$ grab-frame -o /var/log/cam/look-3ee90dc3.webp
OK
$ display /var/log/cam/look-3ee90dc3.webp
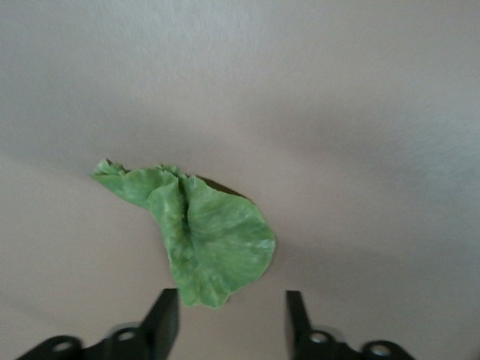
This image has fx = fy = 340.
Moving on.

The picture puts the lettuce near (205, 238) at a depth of 25.8 cm.
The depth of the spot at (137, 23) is 22.7 cm.
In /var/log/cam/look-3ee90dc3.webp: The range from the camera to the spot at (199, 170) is 25.3 cm.
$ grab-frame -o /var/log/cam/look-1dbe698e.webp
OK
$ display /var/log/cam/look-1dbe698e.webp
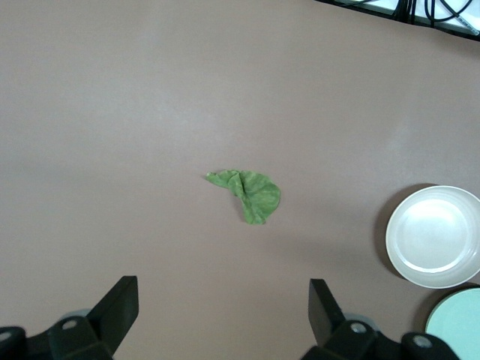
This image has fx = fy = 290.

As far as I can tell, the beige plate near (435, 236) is 56.1 cm from the camera.
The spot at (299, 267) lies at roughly 58.4 cm from the camera.
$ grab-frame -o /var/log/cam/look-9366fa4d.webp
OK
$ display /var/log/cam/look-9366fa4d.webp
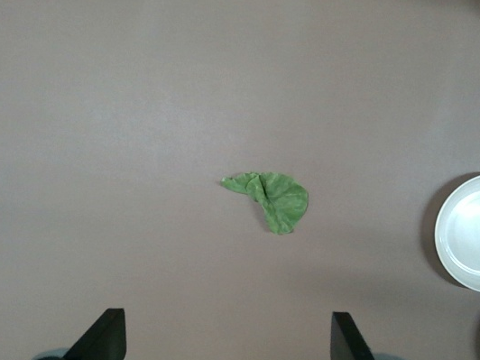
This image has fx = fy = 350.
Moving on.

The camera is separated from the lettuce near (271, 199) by 59.2 cm.
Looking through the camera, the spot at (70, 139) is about 63.0 cm away.
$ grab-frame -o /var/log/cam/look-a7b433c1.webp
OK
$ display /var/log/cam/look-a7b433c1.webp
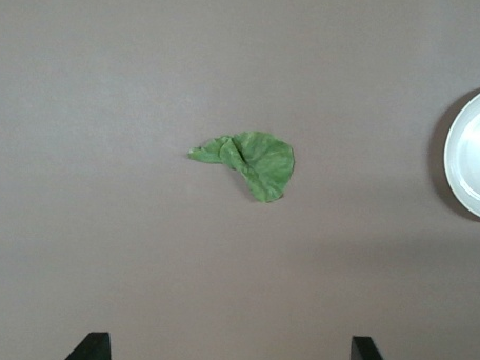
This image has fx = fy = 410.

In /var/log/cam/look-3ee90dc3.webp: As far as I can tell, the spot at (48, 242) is 28.9 cm from the camera.
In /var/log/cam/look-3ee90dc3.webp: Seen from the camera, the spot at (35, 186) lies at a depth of 27.4 cm.
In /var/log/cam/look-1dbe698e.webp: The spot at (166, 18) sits 55.6 cm from the camera.
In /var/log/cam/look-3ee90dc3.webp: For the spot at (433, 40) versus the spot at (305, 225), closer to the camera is the spot at (433, 40).
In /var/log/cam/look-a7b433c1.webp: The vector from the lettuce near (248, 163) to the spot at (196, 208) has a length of 10.3 cm.
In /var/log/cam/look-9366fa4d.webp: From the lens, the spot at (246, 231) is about 60.4 cm away.
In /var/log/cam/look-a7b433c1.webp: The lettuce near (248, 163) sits 58.9 cm from the camera.
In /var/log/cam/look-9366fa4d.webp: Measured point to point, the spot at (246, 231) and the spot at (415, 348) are 35.6 cm apart.
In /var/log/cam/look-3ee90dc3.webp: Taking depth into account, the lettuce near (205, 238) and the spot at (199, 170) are 5.2 cm apart.
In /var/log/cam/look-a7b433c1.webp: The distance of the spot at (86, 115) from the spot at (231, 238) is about 27.5 cm.
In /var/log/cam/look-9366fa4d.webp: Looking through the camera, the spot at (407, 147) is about 57.9 cm away.
